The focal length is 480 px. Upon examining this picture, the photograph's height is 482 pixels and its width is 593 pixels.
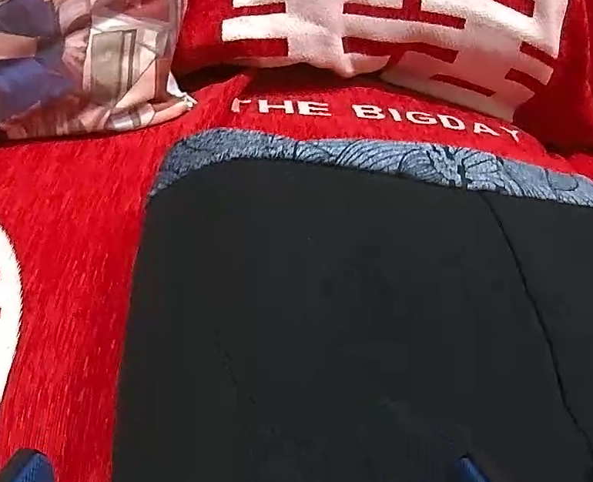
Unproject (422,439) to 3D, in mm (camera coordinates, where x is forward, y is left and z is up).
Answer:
(153, -46, -68)

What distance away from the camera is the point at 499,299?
200 mm

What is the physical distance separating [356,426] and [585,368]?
4.57 inches

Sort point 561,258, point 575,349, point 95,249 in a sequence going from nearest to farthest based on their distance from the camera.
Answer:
point 575,349 → point 561,258 → point 95,249

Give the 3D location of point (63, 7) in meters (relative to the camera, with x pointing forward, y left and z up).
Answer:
(0.301, 0.169, 0.186)

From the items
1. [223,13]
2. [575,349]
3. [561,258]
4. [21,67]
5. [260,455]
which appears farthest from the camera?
[223,13]

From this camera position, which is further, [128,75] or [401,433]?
[128,75]

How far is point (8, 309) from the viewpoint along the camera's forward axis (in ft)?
0.77

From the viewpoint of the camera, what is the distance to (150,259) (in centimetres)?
19.5

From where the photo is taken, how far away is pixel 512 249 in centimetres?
22.4

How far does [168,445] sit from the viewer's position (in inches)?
5.52

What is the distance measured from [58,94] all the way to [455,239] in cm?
30.5

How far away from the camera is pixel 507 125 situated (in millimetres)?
496

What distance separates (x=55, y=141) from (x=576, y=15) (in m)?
0.53

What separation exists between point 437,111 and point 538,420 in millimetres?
376

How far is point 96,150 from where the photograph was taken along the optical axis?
0.35 m

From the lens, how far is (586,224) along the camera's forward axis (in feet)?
0.82

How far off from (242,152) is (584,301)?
0.608 ft

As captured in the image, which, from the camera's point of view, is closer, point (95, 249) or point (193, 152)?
point (193, 152)

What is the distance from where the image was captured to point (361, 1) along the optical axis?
16.35 inches

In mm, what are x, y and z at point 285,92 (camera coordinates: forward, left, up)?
(448, 9, 146)

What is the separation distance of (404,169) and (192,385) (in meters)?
0.15

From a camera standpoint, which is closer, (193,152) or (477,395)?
(477,395)
